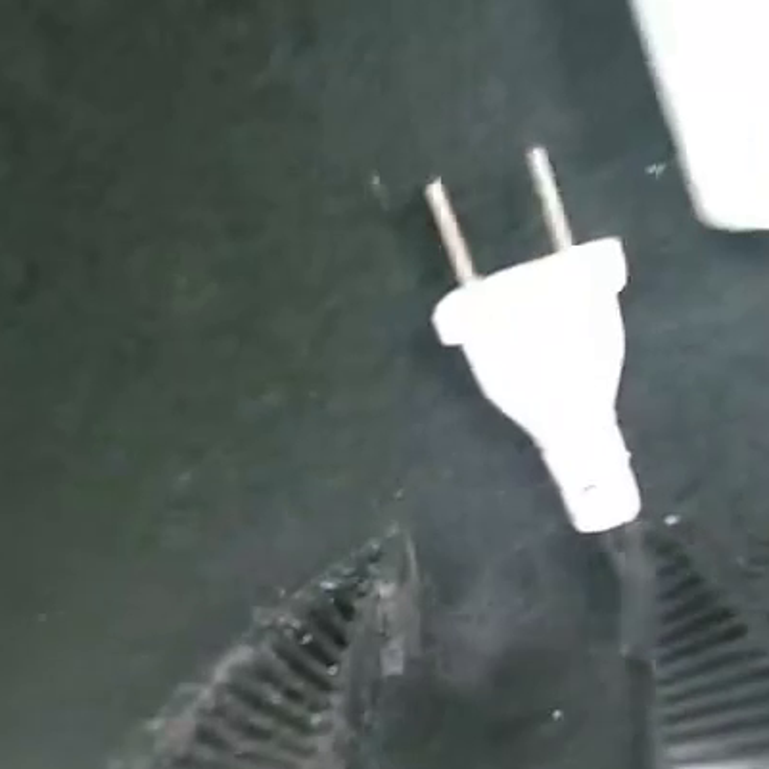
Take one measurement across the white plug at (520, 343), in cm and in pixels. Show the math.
Real size ≈ 2.2 cm
Opposite edges: (456, 347), (625, 337)
Size in pixels = √((625 - 456)² + (347 - 337)²) = 169 px
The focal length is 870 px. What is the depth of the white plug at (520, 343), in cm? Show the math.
Depth = focal length · real size / size in pixels = 870 · 2.2 / 169 = 11.3 cm
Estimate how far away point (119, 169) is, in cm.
10.8
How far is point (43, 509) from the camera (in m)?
0.122
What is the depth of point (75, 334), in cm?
11.4
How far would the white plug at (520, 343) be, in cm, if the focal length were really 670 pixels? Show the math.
Depth = focal length · real size / size in pixels = 670 · 2.2 / 169 = 8.7 cm
